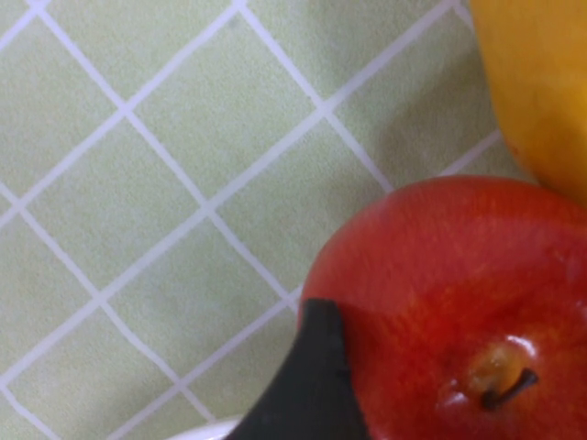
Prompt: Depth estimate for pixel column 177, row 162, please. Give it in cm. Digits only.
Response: 17.9

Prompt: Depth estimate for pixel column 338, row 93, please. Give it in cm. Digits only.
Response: 17.1

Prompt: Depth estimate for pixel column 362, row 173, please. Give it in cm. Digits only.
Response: 17.4

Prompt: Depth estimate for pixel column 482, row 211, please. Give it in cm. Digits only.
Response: 10.6

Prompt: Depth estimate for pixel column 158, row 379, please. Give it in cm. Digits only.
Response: 19.2

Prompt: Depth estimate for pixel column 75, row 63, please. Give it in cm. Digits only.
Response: 17.7

